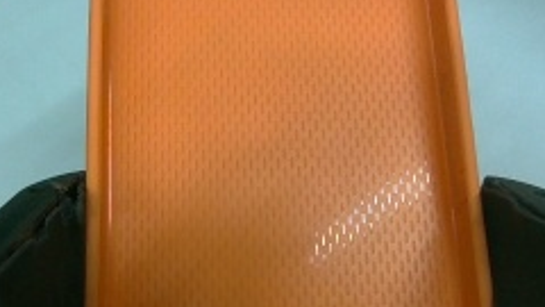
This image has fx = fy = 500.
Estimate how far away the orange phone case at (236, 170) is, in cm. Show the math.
Actual span ≈ 6.8 cm
Opposite edges: (89, 170), (475, 170)
Apparent span = 475 - 89 = 386 px
Distance from the camera = focal length · actual span / apparent span = 500 · 6.8 / 386 = 8.8 cm
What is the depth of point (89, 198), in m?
0.087
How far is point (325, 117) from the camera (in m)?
0.094
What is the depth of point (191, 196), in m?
0.091
